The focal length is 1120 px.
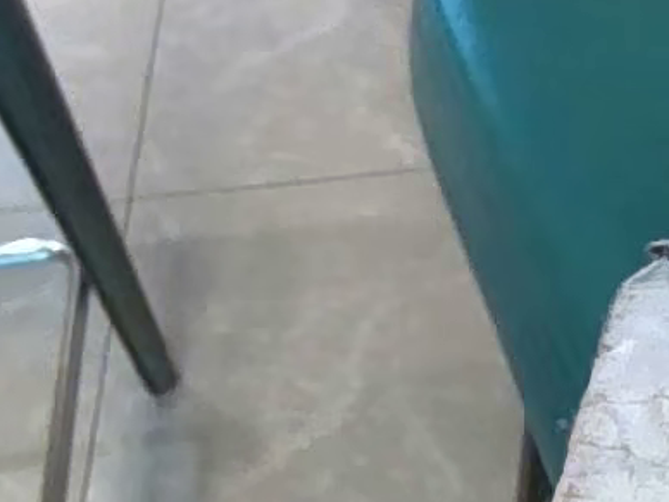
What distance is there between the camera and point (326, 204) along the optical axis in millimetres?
1239

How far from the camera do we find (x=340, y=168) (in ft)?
4.192

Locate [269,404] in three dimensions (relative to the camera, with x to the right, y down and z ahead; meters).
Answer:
(-0.054, 0.141, 1.053)

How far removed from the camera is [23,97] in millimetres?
834

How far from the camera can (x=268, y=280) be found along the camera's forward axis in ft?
3.835

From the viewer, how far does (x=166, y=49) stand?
148.6 cm

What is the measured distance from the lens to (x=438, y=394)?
1.029 m

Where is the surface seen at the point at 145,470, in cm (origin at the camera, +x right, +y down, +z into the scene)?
(-15.7, 19.2, 102.0)

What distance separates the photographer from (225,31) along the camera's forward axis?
1.497 metres

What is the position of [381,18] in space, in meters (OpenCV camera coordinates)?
(0.069, -0.295, 1.476)

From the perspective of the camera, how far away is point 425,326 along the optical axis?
109.1 centimetres

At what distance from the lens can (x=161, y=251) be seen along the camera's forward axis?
121.9 cm
